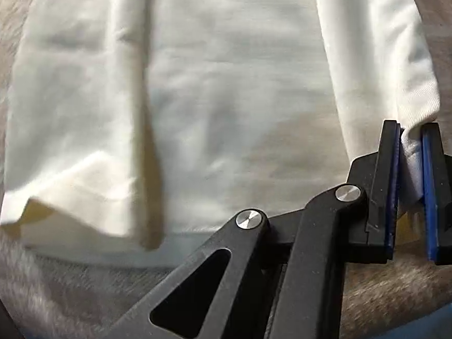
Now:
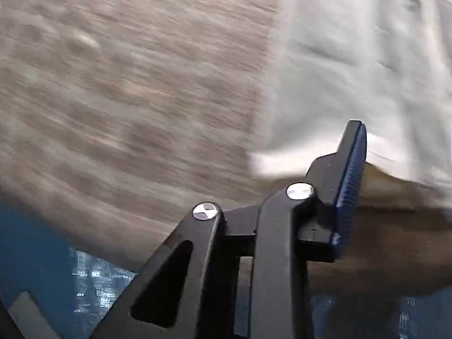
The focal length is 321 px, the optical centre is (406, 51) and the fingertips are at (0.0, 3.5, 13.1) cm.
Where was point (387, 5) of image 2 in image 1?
out of view
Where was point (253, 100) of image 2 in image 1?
[3, 125]
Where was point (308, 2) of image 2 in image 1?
out of view
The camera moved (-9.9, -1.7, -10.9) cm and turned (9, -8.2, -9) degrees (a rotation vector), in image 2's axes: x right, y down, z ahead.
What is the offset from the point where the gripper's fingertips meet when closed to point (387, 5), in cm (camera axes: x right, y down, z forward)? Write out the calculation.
Same point in image 1: out of view, so can't triangulate
Depth by eye ≈ 28.5 cm
Right of the camera = (x - centre x) × depth / focal length = (387 - 406) × 28.5 / 321 = -1.7 cm
Down from the camera = (y - centre y) × depth / focal length = (5 - 51) × 28.5 / 321 = -4.1 cm
From the fingertips = (right, down, depth) - fingertips = (-1.7, -4.1, 28.5) - (0.0, 3.5, 13.1) = (-1.7, -7.6, 15.4) cm
Would closing now pinch that exact spot? no
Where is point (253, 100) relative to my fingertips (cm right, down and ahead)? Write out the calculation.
Same point in image 1: (3, 125)
Lens distortion: too large to triangulate
Depth by eye ≈ 18.4 cm
Right of the camera ≈ -9.7 cm
Down from the camera ≈ 3.1 cm
From the fingertips = (right, down, depth) - fingertips = (-9.7, 3.1, 18.4) - (0.0, 3.5, 13.1) = (-9.7, -0.4, 5.3) cm
Would closing now pinch that exact spot? no
